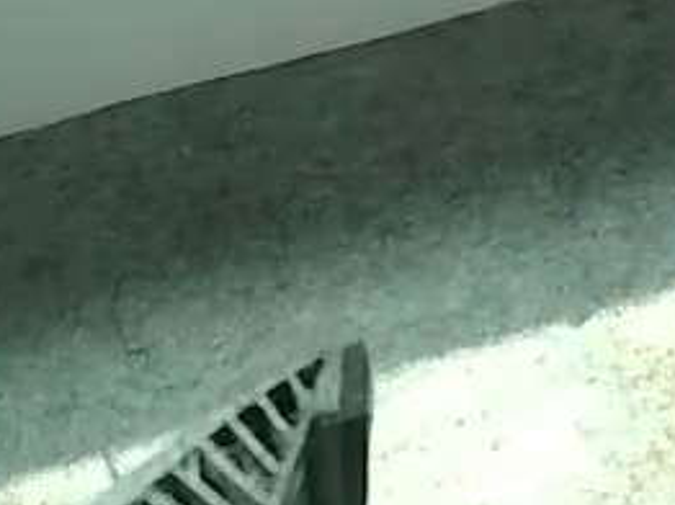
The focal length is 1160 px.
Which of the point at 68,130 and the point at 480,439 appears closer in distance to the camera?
the point at 480,439

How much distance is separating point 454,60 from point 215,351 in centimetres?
14.6

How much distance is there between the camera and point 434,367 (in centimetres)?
40.0

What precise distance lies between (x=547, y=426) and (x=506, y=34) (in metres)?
0.162

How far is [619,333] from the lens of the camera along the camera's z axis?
0.391 meters

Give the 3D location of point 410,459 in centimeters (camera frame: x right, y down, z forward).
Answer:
(2.4, 6.7, 38.7)

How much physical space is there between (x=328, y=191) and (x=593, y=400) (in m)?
0.127

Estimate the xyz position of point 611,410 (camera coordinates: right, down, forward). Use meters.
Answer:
(0.090, 0.052, 0.380)

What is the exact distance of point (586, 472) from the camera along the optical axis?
37.4 centimetres

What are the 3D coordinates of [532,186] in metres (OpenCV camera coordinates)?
(0.071, -0.024, 0.423)

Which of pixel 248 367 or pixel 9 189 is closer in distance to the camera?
pixel 248 367

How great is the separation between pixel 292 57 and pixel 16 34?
0.105 metres

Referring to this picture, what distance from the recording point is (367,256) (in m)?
0.424

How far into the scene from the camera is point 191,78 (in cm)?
47.3

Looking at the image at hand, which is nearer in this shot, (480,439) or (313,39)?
(480,439)

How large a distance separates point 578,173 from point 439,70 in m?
0.073

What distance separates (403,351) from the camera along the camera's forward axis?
15.92 inches

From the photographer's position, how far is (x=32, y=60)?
44.9 centimetres

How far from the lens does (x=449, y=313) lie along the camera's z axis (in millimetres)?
407

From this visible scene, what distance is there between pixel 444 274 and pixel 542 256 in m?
0.035

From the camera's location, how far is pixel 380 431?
0.394m
